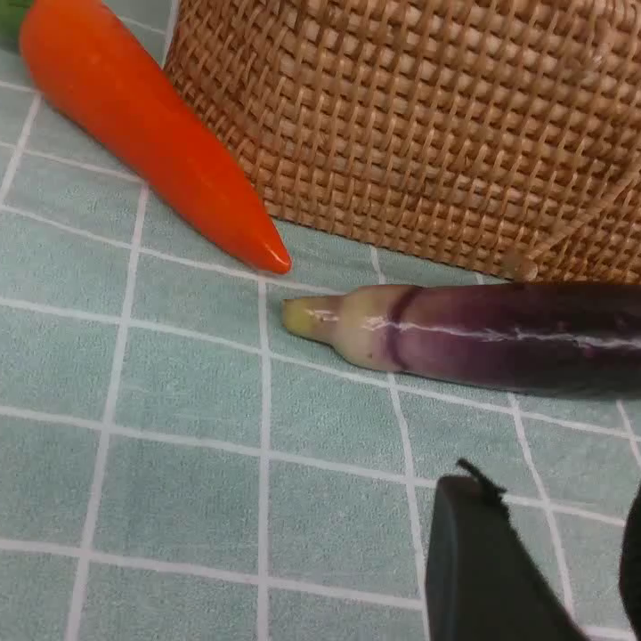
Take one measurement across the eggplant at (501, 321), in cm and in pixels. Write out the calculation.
True size ~ 3.9 cm
Edges: (501, 283), (501, 390)
Size in pixels = 390 - 283 = 107 px
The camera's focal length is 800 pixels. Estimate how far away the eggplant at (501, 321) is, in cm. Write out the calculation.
Distance from the camera = focal length * true size / size in pixels = 800 * 3.9 / 107 = 29.2 cm
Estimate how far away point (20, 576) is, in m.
0.204
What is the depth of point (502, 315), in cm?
28.3
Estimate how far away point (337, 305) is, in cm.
28.9
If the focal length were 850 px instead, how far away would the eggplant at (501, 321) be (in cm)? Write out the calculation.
Distance from the camera = focal length * true size / size in pixels = 850 * 3.9 / 107 = 31.0 cm
